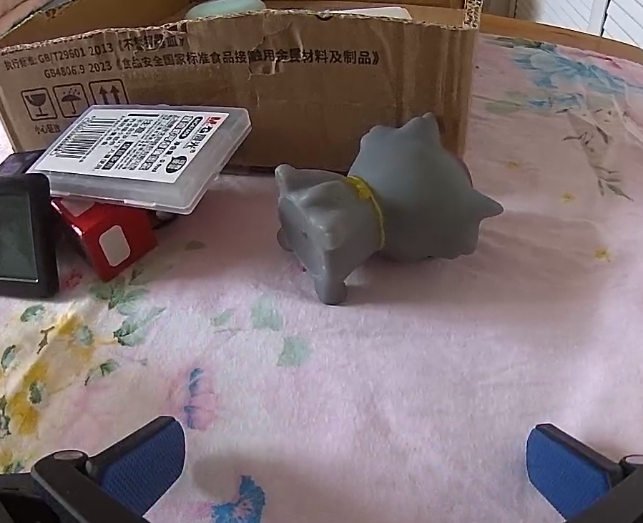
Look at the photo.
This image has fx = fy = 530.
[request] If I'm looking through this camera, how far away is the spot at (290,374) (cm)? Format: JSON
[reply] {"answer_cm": 17.1}
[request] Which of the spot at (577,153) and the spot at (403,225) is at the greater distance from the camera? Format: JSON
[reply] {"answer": "spot at (577,153)"}
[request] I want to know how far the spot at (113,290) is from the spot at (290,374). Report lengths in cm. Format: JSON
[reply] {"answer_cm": 8.6}
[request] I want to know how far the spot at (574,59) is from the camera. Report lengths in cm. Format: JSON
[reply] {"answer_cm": 33.9}
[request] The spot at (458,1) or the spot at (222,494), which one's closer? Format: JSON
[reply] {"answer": "spot at (222,494)"}
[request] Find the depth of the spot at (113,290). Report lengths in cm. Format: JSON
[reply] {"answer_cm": 20.5}
